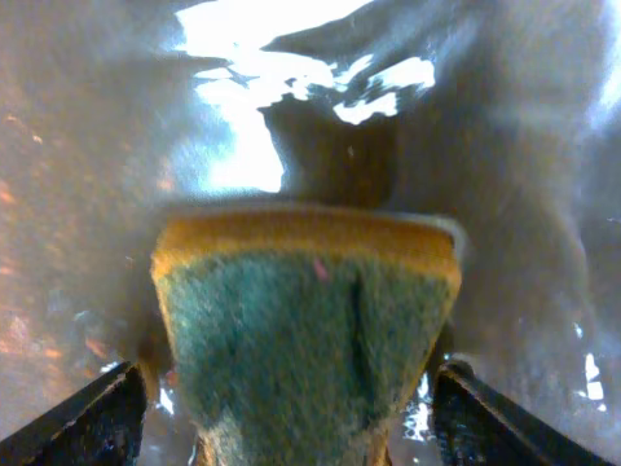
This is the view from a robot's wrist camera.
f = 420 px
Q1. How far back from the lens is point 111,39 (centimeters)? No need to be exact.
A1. 8 centimeters

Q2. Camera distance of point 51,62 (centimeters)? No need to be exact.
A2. 8 centimeters

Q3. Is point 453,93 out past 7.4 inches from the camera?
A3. nope

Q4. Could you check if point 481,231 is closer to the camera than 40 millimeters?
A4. nope

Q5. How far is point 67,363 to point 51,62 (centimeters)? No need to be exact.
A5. 7 centimeters

